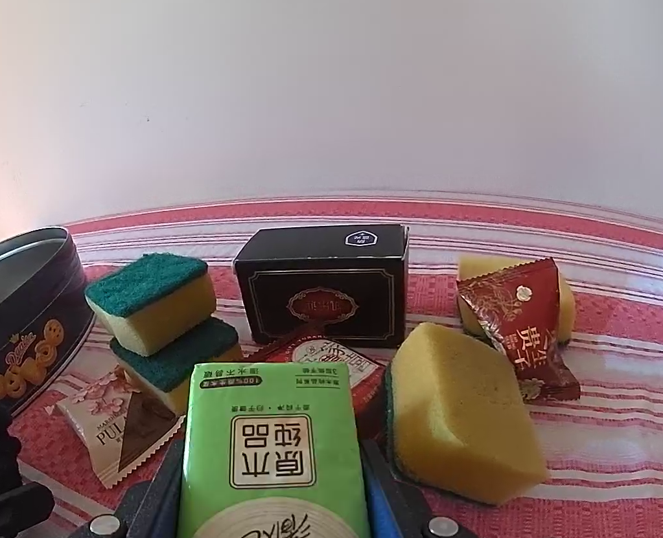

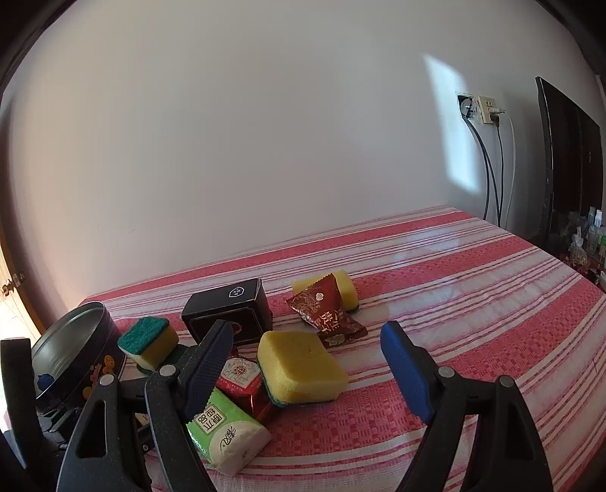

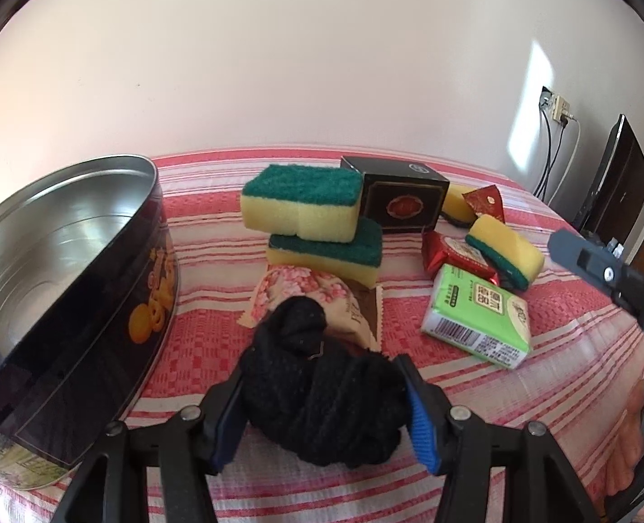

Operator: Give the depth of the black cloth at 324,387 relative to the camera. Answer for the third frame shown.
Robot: About 84 millimeters.
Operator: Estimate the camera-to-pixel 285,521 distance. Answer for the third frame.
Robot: About 65 millimeters.
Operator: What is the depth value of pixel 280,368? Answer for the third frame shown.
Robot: About 87 millimeters.
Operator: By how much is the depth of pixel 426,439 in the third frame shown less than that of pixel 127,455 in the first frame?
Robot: 78 millimeters.
